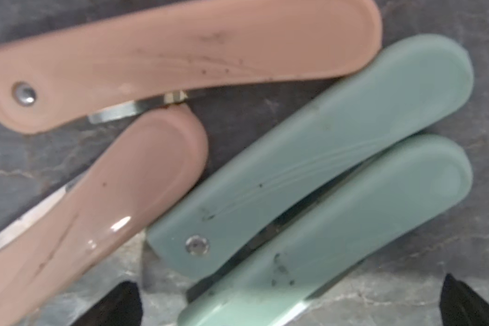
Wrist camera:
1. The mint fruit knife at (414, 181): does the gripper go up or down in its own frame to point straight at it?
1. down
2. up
2. up
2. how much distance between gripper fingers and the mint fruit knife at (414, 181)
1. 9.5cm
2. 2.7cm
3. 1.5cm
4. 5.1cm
4. 5.1cm
